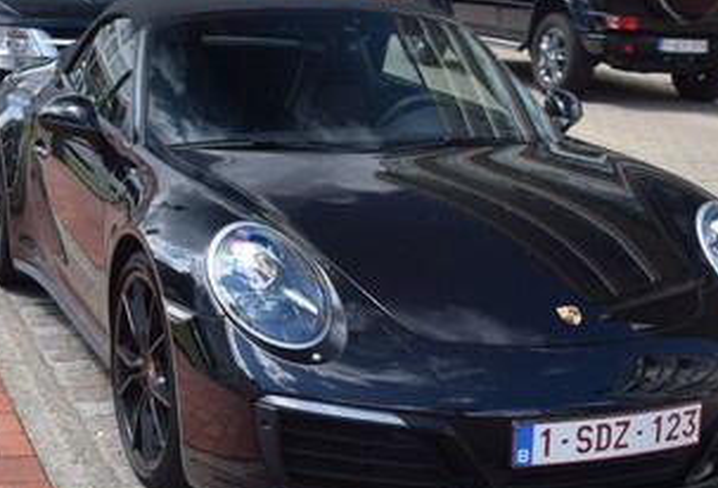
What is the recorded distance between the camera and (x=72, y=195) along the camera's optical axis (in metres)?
5.40

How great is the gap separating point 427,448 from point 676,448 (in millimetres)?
698

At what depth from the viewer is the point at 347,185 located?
4.57 metres

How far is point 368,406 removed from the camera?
372 centimetres

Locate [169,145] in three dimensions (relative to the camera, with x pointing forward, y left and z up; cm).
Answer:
(488, 61, 31)

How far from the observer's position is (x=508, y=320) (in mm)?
3928

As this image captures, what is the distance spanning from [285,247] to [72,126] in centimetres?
142

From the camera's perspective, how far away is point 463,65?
558 centimetres

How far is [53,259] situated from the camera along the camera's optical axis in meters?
5.79

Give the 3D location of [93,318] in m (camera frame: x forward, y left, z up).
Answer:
(5.09, 0.88, -0.25)

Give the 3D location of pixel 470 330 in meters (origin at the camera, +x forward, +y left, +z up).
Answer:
(3.88, -0.28, -0.22)

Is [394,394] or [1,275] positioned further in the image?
[1,275]

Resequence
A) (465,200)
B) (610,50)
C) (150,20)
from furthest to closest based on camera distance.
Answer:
(610,50) → (150,20) → (465,200)

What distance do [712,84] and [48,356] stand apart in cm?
1101

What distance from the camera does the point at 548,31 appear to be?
50.2ft

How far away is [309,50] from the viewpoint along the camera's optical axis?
207 inches

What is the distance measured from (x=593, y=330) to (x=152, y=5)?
2352 millimetres

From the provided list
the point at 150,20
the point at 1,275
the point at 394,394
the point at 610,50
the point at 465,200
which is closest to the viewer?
the point at 394,394

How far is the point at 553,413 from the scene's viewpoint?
375 cm

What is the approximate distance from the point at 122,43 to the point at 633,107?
33.0 feet

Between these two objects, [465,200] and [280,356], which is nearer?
[280,356]

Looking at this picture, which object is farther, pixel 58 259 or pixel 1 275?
pixel 1 275

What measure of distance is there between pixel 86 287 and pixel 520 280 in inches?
69.2
